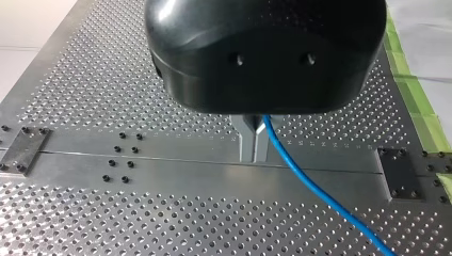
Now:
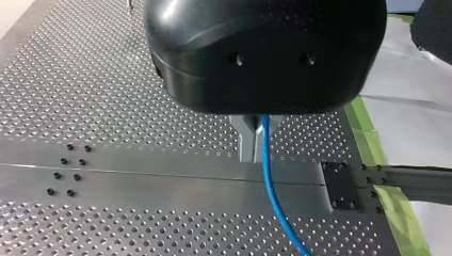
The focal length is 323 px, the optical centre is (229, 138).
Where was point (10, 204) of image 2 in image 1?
[69, 190]
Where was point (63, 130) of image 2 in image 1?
[115, 119]
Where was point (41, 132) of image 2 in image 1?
[94, 122]
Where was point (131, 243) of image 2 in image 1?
[185, 229]
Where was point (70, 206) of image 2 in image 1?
[125, 192]
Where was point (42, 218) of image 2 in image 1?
[99, 203]
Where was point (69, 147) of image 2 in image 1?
[122, 136]
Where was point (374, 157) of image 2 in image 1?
[436, 143]
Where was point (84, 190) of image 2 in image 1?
[138, 177]
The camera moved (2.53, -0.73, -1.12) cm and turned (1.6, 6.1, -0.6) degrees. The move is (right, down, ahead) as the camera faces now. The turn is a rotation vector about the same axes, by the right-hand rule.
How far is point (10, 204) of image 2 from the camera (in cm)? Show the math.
In image 1: (69, 190)
Lens distortion: small
Without the rotation = (69, 190) rotated by (-1.6, -6.1, 0.6) degrees = (22, 201)
Parallax in x = 22 − 10 = 12 px
Pixels from centre = 22 − 229 = -207 px
Depth = (focal length × move right − pixels from centre × move ahead) / parallax = (323 × 2.53 − (-207) × (-1.12)) / 12 = (817.19 − 231.84) / 12 = 585.35 / 12 = 48.8 cm
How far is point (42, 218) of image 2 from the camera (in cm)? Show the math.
In image 1: (99, 203)
Lens distortion: small
Without the rotation = (99, 203) rotated by (-1.6, -6.1, 0.6) degrees = (55, 214)
Parallax in x = 55 − 42 = 13 px
Pixels from centre = 55 − 229 = -174 px
Depth = (focal length × move right − pixels from centre × move ahead) / parallax = (323 × 2.53 − (-174) × (-1.12)) / 13 = (817.19 − 194.88) / 13 = 622.31 / 13 = 47.9 cm
